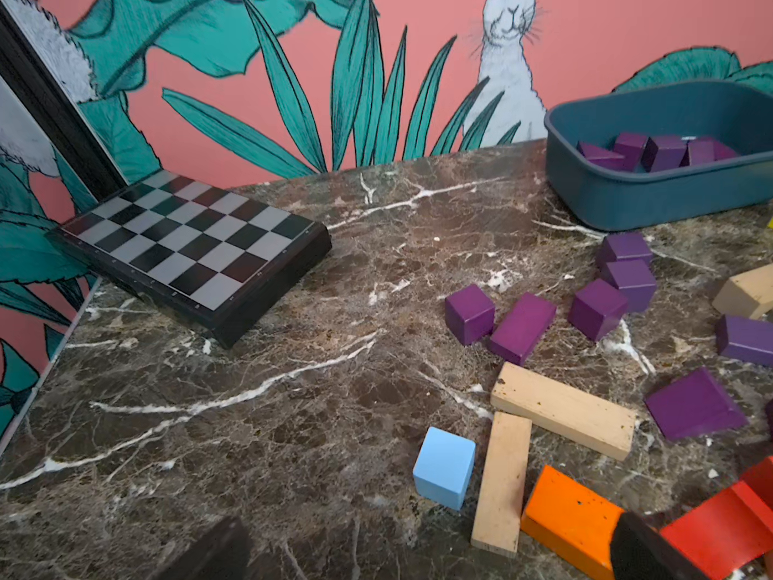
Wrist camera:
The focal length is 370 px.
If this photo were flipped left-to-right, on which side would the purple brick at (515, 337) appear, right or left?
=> left
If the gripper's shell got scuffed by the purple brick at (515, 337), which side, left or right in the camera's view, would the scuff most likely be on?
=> right
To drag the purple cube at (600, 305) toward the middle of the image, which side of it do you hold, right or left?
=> left
